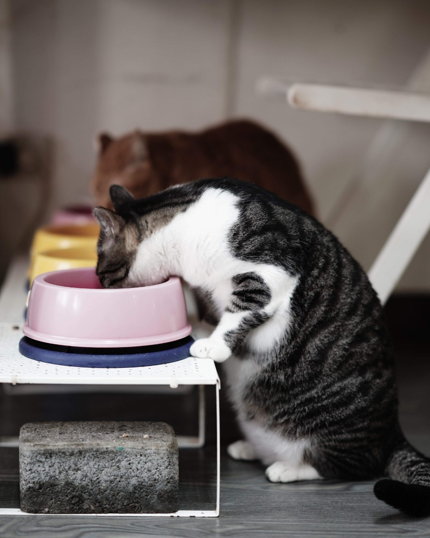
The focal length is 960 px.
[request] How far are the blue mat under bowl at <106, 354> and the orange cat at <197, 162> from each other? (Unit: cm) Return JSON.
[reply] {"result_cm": 75.8}
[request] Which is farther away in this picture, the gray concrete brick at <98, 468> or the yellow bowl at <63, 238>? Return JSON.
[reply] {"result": "yellow bowl"}
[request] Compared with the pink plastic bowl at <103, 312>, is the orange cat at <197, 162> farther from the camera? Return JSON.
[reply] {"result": true}
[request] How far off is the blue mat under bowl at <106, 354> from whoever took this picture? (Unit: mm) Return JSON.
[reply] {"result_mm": 1137}
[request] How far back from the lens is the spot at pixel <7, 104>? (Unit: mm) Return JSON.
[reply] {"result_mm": 1986}
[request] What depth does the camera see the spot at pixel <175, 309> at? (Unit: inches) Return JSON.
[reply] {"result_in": 46.5}
